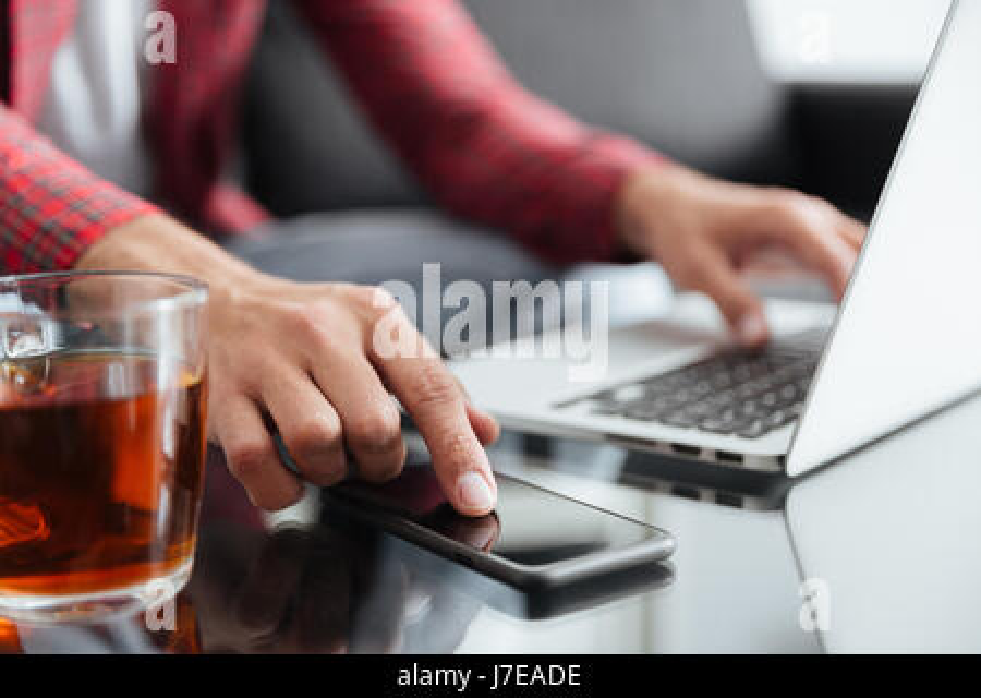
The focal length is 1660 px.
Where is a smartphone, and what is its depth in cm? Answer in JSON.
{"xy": [504, 533], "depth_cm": 61.4}
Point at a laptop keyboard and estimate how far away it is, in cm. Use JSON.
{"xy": [722, 391], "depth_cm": 78.2}
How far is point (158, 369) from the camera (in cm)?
56.3
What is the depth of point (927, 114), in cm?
64.3
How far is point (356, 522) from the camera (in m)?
0.649
